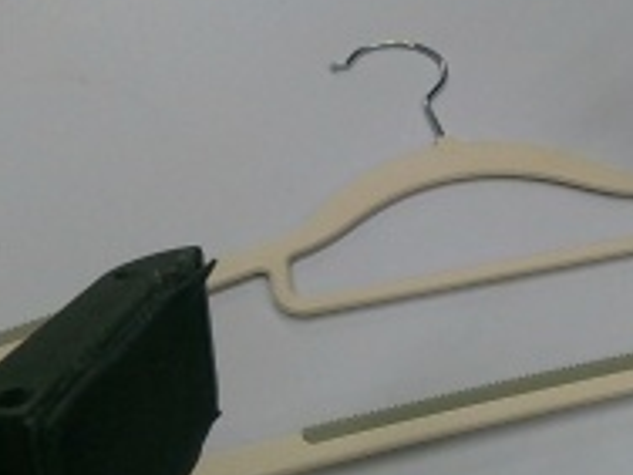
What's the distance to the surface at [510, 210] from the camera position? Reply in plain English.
From where the picture was taken, the surface at [510, 210] is about 0.274m away.

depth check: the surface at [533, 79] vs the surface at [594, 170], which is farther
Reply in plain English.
Of the surface at [533, 79] and the surface at [594, 170], the camera is farther from the surface at [533, 79].

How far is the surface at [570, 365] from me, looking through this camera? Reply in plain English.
The scene depth at the surface at [570, 365] is 0.227m.

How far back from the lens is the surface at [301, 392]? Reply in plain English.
The camera is separated from the surface at [301, 392] by 0.231m.

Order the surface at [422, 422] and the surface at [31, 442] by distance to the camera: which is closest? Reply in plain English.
Of the surface at [422, 422] and the surface at [31, 442], the camera is closer to the surface at [31, 442].

